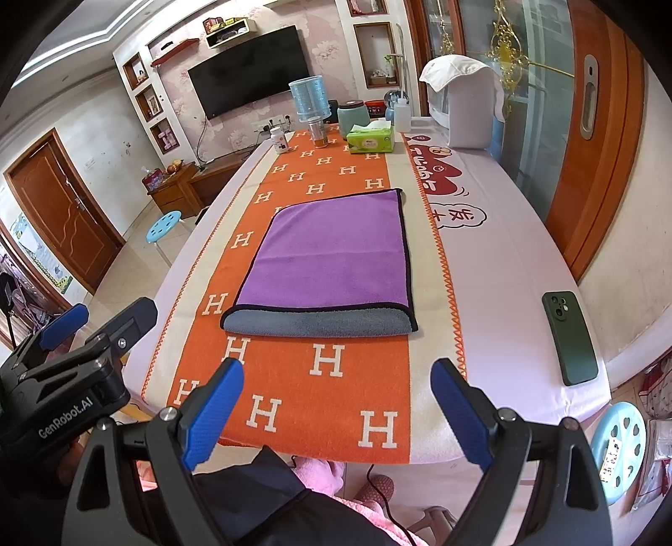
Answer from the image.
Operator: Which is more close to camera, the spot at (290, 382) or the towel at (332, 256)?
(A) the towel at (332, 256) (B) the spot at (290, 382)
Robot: (B) the spot at (290, 382)
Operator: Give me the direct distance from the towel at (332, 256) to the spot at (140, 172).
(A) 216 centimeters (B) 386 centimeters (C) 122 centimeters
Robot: (B) 386 centimeters
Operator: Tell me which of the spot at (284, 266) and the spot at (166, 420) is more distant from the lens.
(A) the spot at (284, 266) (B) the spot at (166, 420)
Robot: (A) the spot at (284, 266)
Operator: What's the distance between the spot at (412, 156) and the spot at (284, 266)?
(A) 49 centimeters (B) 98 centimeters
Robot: (A) 49 centimeters
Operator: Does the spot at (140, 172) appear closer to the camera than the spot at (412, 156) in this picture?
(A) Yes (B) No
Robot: (B) No
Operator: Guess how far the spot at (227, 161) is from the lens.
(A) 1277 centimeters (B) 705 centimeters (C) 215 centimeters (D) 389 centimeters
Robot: (C) 215 centimeters
